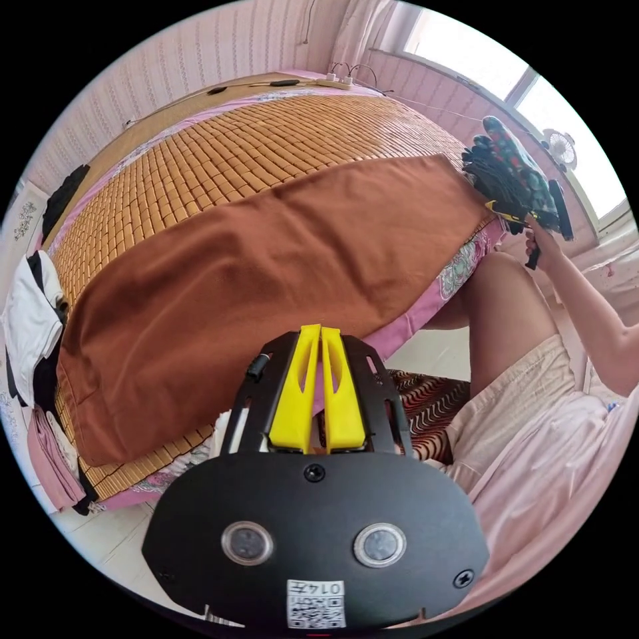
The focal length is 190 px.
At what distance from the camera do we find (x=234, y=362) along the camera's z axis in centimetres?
17.3

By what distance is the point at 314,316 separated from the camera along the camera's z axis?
0.651 ft

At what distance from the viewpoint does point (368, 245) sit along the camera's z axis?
0.749ft

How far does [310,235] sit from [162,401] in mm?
259

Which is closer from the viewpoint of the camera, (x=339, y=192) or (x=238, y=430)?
(x=238, y=430)

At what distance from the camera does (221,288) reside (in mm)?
182

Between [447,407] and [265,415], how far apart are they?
33.1cm

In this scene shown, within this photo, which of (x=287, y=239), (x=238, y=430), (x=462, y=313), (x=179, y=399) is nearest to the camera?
(x=238, y=430)

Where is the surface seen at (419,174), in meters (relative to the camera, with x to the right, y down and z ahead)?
(0.214, -0.330, 0.293)

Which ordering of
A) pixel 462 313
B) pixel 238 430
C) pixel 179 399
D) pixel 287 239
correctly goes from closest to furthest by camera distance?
pixel 238 430 → pixel 179 399 → pixel 287 239 → pixel 462 313

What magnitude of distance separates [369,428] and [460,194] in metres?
0.53

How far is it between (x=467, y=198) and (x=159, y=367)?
0.65m

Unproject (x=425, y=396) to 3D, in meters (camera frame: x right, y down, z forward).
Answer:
(0.214, 0.145, 0.335)

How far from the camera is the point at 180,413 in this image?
152 millimetres

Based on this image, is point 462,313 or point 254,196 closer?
point 254,196

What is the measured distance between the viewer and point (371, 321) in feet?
0.68

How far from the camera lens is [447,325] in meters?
0.44

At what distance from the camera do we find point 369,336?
22.6 cm

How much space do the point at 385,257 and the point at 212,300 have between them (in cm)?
21.5

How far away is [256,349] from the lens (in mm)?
180

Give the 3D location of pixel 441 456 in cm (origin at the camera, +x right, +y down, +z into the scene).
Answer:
(18.0, 19.4, 20.4)

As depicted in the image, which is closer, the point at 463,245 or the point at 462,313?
the point at 463,245

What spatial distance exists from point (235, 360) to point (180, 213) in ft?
0.87
